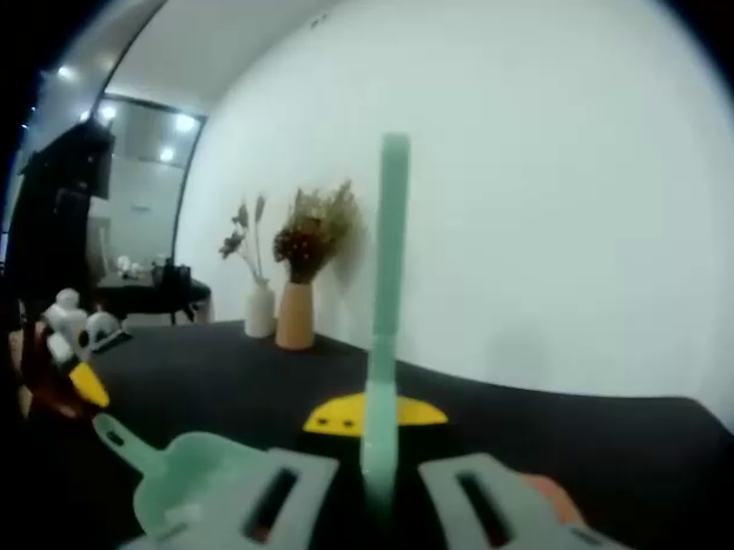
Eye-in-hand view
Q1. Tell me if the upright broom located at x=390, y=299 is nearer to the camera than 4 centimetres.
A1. no

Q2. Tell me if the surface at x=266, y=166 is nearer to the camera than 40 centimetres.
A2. no

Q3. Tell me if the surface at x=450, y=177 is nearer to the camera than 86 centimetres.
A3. yes

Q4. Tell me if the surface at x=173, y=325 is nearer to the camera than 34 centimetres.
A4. no

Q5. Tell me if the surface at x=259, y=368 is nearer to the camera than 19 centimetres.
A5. no

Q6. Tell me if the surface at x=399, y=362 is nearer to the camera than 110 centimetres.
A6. yes

